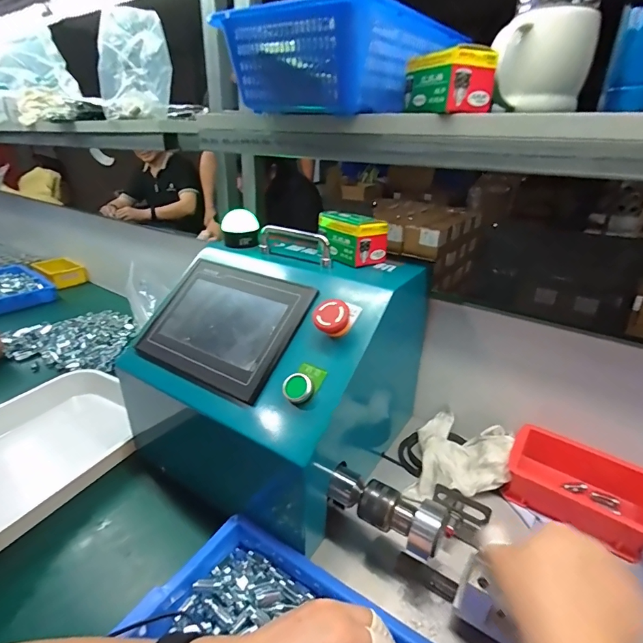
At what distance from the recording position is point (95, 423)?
69.7 centimetres

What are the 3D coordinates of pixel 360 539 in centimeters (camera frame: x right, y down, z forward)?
(4.3, 24.3, 43.3)

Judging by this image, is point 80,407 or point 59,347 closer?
point 80,407

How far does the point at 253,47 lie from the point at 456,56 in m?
0.222

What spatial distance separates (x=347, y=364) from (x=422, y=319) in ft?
0.699

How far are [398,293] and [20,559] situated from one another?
1.782 ft

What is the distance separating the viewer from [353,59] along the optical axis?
0.386 m

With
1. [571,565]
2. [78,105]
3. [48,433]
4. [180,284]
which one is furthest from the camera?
[78,105]

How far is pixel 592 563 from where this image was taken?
26.8cm

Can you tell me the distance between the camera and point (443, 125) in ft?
1.258

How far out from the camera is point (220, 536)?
1.371ft

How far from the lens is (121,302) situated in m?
1.046

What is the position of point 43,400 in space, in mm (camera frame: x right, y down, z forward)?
(-468, 133, 654)

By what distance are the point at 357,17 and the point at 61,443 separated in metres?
0.747

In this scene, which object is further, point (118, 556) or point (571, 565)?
point (118, 556)

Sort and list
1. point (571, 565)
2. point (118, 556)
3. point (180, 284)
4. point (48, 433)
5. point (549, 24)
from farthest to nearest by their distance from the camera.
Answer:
point (48, 433) > point (180, 284) > point (118, 556) > point (549, 24) > point (571, 565)

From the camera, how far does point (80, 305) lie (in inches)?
42.33

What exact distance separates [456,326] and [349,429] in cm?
21.4

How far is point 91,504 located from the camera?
1.655 feet

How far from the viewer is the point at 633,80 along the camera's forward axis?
316mm

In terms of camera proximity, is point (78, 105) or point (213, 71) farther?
point (78, 105)

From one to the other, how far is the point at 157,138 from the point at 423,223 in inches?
75.53

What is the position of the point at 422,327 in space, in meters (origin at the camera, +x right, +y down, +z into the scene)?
(0.147, 0.008, 0.566)
